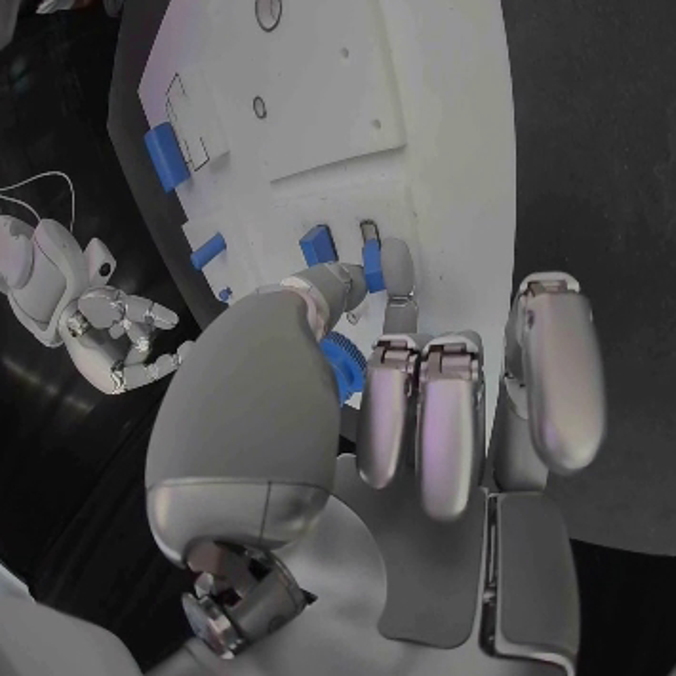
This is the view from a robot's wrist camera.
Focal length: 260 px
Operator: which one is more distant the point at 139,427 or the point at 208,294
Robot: Looks like the point at 139,427.
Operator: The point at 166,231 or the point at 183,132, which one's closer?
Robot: Going with the point at 183,132.
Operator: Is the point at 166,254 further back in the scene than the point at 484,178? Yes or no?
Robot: Yes.
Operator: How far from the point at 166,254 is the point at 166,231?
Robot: I get 0.118 metres.
